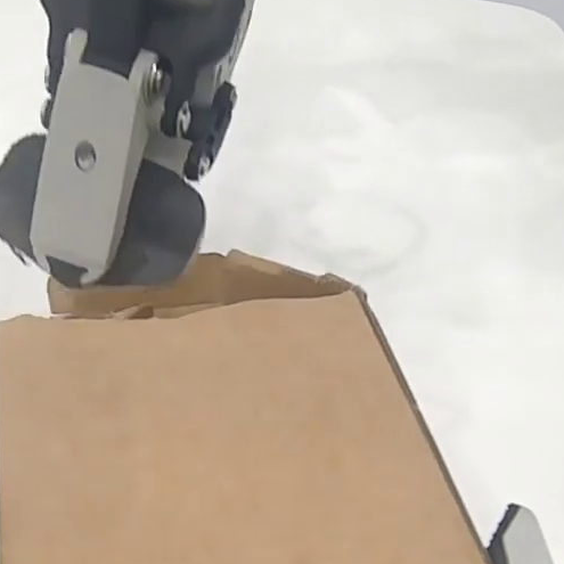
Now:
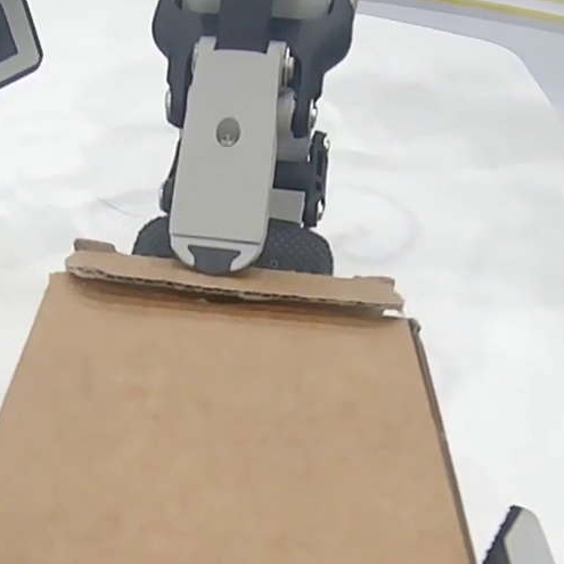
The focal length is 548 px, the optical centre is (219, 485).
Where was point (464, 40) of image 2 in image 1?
[489, 8]
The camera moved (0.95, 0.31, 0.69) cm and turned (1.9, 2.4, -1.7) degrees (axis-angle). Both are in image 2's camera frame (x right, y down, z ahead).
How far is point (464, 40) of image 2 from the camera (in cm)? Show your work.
Match in image 1: (489, 8)
Lens distortion: too large to triangulate
Depth ~ 45.7 cm
